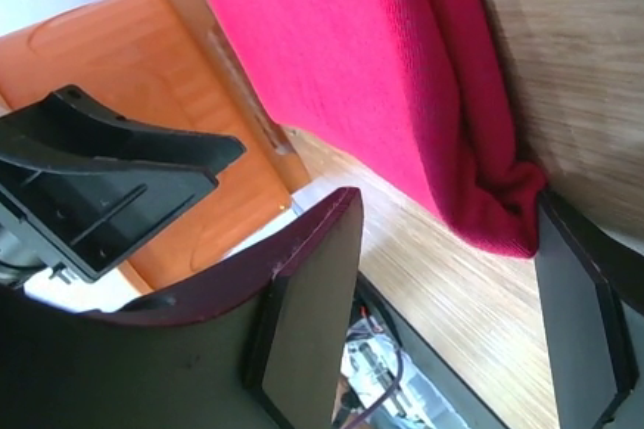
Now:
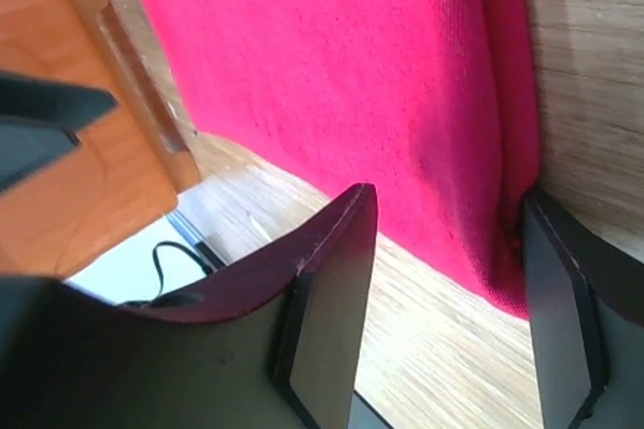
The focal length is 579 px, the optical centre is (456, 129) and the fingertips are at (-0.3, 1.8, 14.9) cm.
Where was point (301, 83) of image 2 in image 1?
[326, 56]
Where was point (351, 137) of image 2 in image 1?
[364, 100]
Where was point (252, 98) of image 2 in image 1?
[300, 81]
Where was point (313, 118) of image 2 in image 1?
[340, 89]
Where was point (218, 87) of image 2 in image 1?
[277, 75]
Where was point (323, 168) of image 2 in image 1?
[355, 137]
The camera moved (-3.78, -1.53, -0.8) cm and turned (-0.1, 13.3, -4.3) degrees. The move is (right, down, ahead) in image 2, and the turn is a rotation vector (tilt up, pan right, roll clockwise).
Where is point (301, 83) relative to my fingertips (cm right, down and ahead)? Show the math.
Match in image 1: (326, 56)
Lens distortion: small
Without the rotation = (326, 56) rotated by (0.1, -13.3, 4.3) degrees = (181, 33)
Parallax in x = 181 - 301 = -120 px
Pixels from centre = 181 - 456 = -275 px
Depth = (focal length * move right - pixels from centre * move ahead) / parallax = (579 * (-3.78) - (-275) * (-0.8)) / (-120) = (-2188.62 - 220) / (-120) = -2408.62 / (-120) = 20.1 cm
Right of the camera = (x - centre x) * depth / focal length = (301 - 456) * 20.1 / 579 = -5.4 cm
Down from the camera = (y - centre y) * depth / focal length = (83 - 129) * 20.1 / 579 = -1.6 cm
From the fingertips = (right, down, depth) - fingertips = (-5.4, -1.6, 20.1) - (-0.3, 1.8, 14.9) = (-5.1, -3.4, 5.2) cm
If I closed now, would that point be between the fingertips? no
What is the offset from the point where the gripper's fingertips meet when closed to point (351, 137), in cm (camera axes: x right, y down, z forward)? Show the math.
Match in image 1: (364, 100)
Lens distortion: small
Without the rotation = (364, 100) rotated by (0.1, -13.3, 4.3) degrees = (221, 84)
Parallax in x = 221 - 351 = -130 px
Pixels from centre = 221 - 456 = -235 px
Depth = (focal length * move right - pixels from centre * move ahead) / parallax = (579 * (-3.78) - (-235) * (-0.8)) / (-130) = (-2188.62 - 188) / (-130) = -2376.62 / (-130) = 18.3 cm
Right of the camera = (x - centre x) * depth / focal length = (351 - 456) * 18.3 / 579 = -3.3 cm
Down from the camera = (y - centre y) * depth / focal length = (137 - 129) * 18.3 / 579 = 0.3 cm
From the fingertips = (right, down, depth) - fingertips = (-3.3, 0.3, 18.3) - (-0.3, 1.8, 14.9) = (-3.0, -1.5, 3.4) cm
If I closed now, would that point be between the fingertips? no
